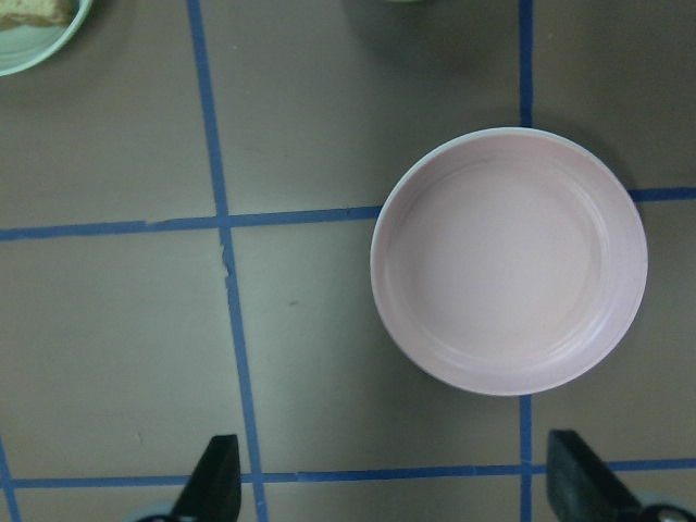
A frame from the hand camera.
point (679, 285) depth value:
465 mm
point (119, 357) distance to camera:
510 mm
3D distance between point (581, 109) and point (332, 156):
220 mm
